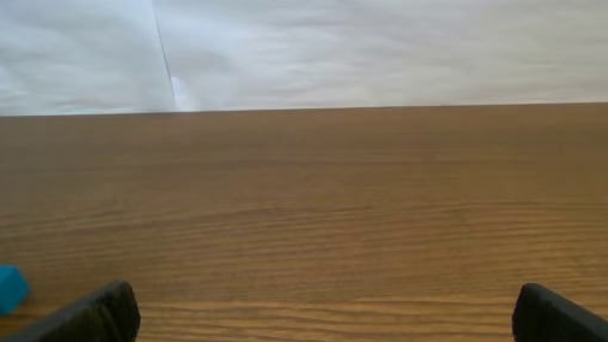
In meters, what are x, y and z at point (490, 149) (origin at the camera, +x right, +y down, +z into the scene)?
(0.242, -0.027, 0.499)

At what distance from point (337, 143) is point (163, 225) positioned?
24.5cm

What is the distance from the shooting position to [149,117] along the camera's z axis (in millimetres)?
628

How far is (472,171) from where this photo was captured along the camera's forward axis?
1.498ft

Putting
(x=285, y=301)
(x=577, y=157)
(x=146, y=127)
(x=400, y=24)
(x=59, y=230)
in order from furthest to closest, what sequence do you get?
(x=146, y=127) → (x=400, y=24) → (x=577, y=157) → (x=59, y=230) → (x=285, y=301)

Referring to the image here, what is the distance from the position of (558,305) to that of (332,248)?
0.283m

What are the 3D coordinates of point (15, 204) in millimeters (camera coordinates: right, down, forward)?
(-315, 37, 444)

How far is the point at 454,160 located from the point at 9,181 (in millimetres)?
538

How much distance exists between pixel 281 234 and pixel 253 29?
0.331 metres

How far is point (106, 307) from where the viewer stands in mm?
88

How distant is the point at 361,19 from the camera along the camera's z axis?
56.0 cm

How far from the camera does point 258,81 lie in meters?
0.615

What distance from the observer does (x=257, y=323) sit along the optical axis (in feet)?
0.964

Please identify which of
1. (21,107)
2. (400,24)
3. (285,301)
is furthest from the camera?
(21,107)

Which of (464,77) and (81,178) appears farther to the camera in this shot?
(464,77)

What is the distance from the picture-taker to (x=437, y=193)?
0.424 meters

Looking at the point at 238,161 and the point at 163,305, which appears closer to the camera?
the point at 163,305

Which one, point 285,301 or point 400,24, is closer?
point 285,301

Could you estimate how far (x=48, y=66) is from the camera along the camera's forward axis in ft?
2.021

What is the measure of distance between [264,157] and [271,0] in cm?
22.1

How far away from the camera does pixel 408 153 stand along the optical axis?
499 millimetres

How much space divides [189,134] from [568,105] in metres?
0.587

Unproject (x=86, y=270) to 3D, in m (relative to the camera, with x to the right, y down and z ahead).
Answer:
(-0.190, 0.087, 0.351)
